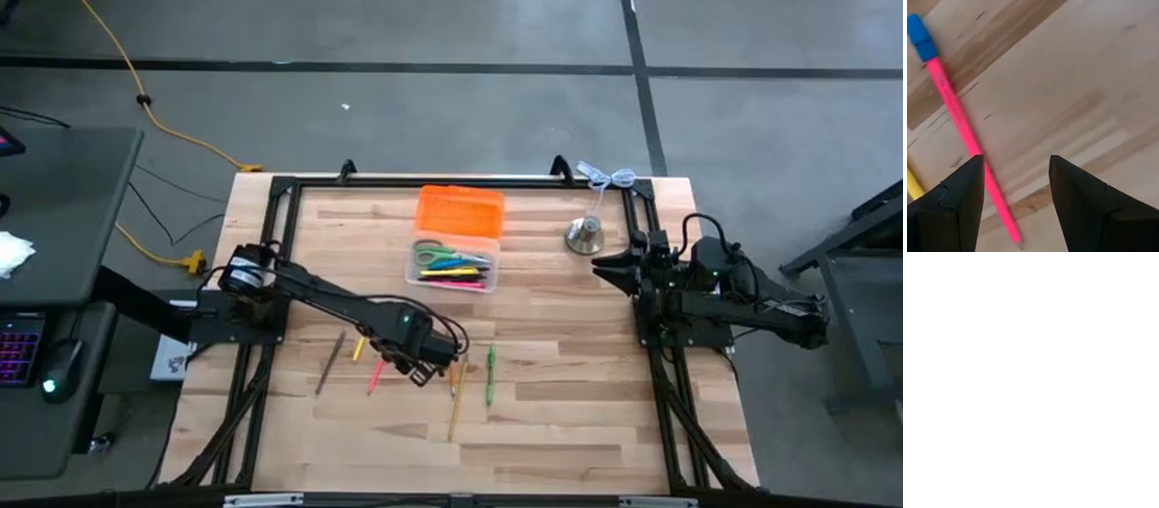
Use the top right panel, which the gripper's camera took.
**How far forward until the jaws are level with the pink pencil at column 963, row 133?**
about 3.8 centimetres

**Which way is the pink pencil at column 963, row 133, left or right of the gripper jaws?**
left

